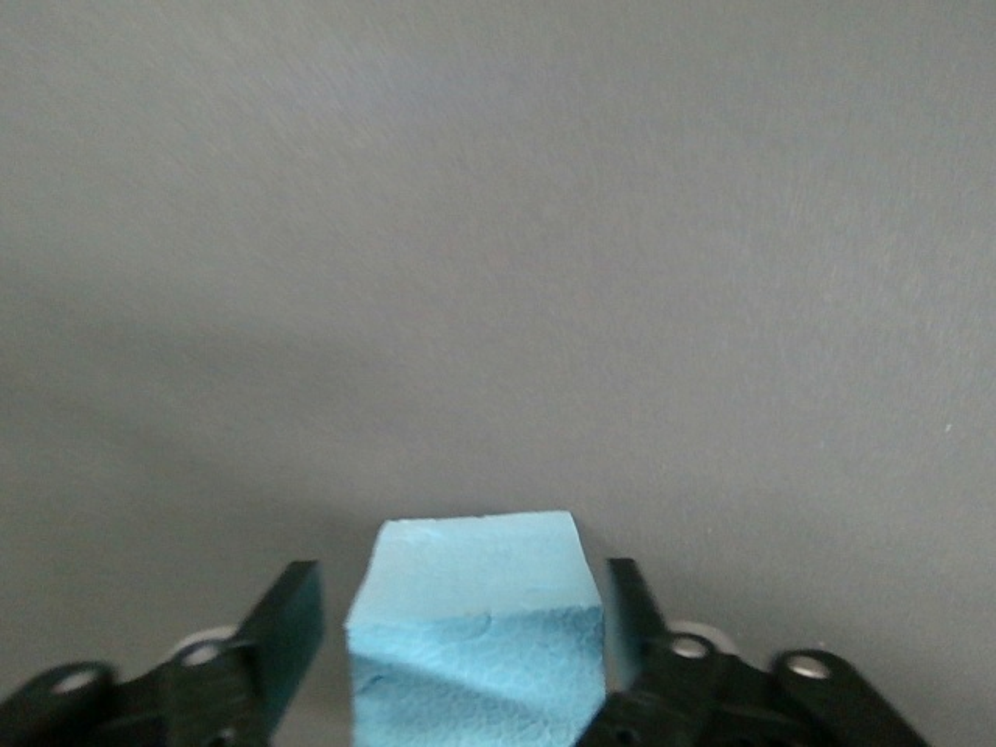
> I need to line up with the blue block. How far sideways? Use cm.
Right by 0.4 cm.
